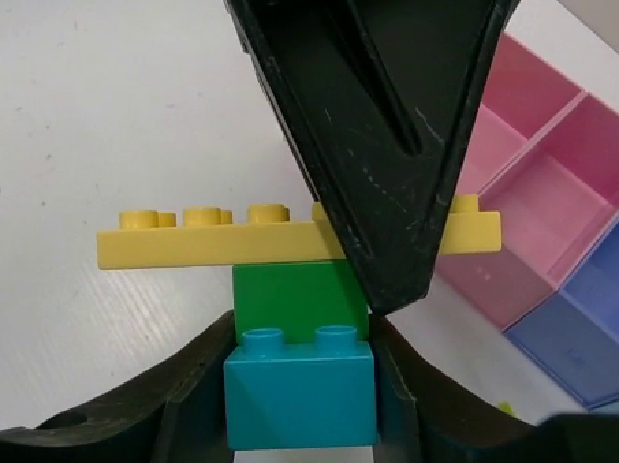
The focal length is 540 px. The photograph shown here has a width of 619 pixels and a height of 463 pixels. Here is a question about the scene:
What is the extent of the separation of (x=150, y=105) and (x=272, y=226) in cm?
34.3

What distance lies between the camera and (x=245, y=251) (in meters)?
0.123

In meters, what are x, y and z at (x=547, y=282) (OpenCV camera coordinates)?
(0.139, 0.030, 0.307)

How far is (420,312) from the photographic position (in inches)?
14.58

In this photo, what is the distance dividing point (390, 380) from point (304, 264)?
4.0cm

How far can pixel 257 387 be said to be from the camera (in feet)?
0.357

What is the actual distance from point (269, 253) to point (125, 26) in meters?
0.420

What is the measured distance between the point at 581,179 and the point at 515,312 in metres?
0.165

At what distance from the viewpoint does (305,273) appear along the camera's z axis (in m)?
0.125

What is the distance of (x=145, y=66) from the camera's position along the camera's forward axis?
452mm

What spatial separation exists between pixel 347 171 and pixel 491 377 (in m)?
0.287

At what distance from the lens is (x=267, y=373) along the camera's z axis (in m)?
0.109

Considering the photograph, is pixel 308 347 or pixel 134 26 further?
pixel 134 26

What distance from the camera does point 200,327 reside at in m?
0.345

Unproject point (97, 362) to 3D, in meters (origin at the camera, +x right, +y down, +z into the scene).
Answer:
(-0.129, 0.080, 0.326)

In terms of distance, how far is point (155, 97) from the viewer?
17.17 inches

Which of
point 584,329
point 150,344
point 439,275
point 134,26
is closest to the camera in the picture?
point 584,329

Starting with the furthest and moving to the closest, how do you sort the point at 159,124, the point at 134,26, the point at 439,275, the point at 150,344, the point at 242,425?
1. the point at 134,26
2. the point at 159,124
3. the point at 439,275
4. the point at 150,344
5. the point at 242,425

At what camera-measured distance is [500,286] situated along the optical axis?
341mm

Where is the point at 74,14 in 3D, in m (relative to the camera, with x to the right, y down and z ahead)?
(-0.201, -0.186, 0.471)

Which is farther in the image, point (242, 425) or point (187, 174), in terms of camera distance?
point (187, 174)

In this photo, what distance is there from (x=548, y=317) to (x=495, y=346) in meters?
0.051

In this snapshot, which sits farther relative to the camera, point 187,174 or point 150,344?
point 187,174
